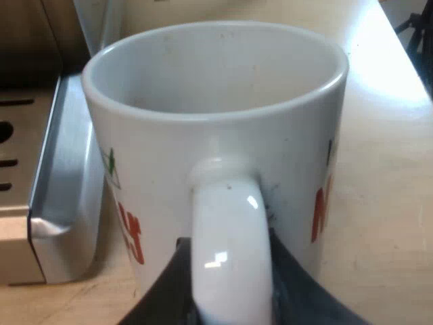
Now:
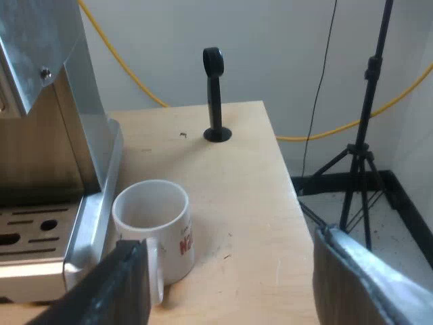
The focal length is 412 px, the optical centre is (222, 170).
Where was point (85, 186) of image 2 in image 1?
[63, 57]
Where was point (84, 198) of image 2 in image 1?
[62, 81]
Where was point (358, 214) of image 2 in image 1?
hidden
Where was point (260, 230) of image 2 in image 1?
[375, 145]
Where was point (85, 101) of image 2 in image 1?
out of view
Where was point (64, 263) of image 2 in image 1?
[30, 218]
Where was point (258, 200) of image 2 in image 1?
[362, 90]
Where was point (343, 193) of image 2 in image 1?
hidden
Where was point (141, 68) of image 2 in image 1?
out of view
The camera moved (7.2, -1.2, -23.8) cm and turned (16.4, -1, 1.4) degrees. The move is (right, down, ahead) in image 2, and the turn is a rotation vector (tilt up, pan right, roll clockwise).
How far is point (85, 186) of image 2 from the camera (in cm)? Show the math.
Same point in image 1: (63, 57)
Lens distortion: small
With the camera's turn undone = (63, 57) rotated by (-16.4, 1, -1.4) degrees = (75, 182)
Shift in x = 75 − 85 = -10 px
Pixels from centre = 75 − 222 = -147 px
Depth = (focal length × move right − pixels from centre × move ahead) ÷ shift = (412 × 7.2 − (-147) × (-23.8)) ÷ (-10) = (2966.4 − 3498.6) ÷ (-10) = -532.2 ÷ (-10) = 53.2 cm
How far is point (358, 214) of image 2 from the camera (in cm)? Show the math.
Same point in image 1: hidden, so can't triangulate
Depth ≈ 166.5 cm
